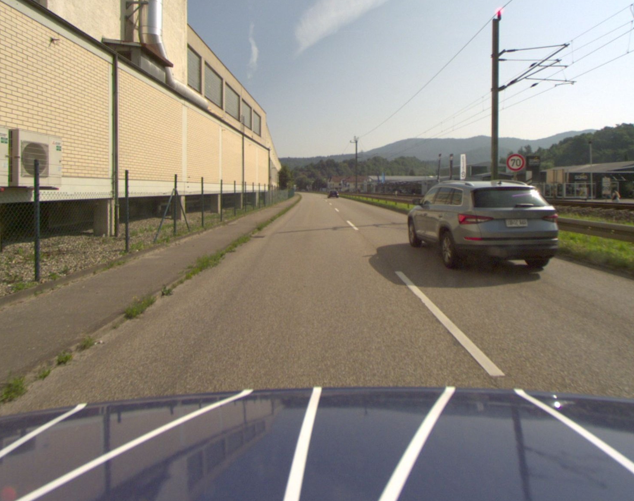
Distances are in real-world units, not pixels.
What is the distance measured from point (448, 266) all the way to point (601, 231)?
105 inches

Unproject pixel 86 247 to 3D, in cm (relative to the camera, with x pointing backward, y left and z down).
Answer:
(-940, 544, -12)

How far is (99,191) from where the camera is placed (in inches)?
378

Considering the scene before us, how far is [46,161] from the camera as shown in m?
7.04

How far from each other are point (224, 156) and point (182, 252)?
11.3 meters

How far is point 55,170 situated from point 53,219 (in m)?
3.97

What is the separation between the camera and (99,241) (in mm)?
10209

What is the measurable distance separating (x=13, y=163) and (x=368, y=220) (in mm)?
17040

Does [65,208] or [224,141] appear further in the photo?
[224,141]

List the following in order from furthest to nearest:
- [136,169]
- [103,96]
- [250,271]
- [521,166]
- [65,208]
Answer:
[521,166] → [136,169] → [65,208] → [103,96] → [250,271]

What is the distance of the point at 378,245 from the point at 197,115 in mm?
9792

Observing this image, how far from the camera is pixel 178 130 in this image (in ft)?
46.4

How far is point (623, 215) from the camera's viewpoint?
13.9 meters

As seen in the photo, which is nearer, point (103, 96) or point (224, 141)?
point (103, 96)

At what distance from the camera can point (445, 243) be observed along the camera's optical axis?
7.16m

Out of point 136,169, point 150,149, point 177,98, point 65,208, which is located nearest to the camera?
point 65,208

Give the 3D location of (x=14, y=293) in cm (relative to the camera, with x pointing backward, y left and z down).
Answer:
(-570, 426, 57)

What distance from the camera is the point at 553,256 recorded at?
4796mm

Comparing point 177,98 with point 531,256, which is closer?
point 531,256

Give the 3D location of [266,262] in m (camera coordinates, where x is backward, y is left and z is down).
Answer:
(-9.44, 1.20, 0.23)

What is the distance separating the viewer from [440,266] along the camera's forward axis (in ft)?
27.0

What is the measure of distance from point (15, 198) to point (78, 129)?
8.93 ft

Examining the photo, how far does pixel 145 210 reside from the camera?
1572 centimetres
